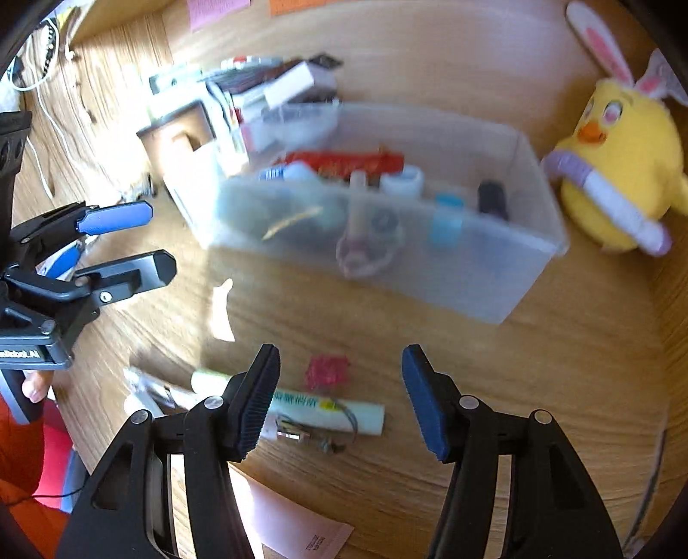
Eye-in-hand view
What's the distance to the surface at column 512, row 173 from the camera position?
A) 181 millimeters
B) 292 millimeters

A

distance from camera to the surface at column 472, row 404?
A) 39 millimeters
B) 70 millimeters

B

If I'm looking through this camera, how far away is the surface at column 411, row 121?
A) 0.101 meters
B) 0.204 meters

B

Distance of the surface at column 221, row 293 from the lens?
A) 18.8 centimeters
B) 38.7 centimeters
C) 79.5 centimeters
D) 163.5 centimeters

A

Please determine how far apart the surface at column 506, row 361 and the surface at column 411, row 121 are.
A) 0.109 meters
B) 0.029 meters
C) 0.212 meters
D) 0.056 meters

C

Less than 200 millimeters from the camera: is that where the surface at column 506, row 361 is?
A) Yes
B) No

A

